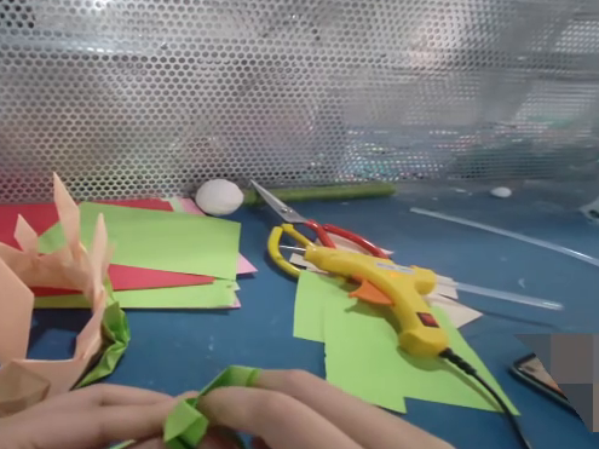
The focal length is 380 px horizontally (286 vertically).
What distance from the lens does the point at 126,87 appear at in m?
0.46

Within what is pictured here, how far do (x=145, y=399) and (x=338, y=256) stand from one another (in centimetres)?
24.8

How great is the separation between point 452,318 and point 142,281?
24.9cm

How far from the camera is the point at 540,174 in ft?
3.06

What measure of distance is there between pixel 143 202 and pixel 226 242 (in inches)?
5.81

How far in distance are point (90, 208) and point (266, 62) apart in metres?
0.36

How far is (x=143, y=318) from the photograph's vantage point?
287mm

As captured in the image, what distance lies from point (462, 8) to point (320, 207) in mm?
399

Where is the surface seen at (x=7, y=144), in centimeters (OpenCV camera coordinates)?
(-39.5, -14.5, 43.2)

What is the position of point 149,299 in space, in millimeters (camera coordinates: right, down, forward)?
(-116, 82, 298)

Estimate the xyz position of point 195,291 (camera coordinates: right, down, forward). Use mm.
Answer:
(-84, 75, 321)

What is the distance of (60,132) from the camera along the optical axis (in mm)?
455

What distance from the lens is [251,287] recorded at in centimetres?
36.0

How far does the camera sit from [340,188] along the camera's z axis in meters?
0.62

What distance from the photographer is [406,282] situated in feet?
1.22

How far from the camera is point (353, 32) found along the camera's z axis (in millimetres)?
562

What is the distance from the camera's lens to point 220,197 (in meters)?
0.48
